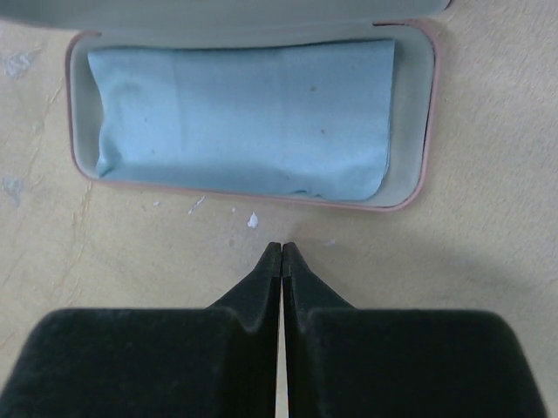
> At which pixel can you see a light blue cloth, and how far away, in millimeters? Answer n/a if you can't see it.
(244, 117), 151 mm
> Please tell me the depth of the spot at (444, 160) as seen from the camera. (Unit: millimeters) Tell me briefly.
Depth: 136 mm.
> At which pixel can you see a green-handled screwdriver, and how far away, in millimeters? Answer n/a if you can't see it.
n/a
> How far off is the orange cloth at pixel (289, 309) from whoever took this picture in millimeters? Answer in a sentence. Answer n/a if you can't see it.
n/a
> Estimate depth: the spot at (219, 267). (Unit: millimeters) Tell me briefly.
Roughly 172 mm from the viewpoint.
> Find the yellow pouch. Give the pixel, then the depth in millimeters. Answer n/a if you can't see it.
n/a
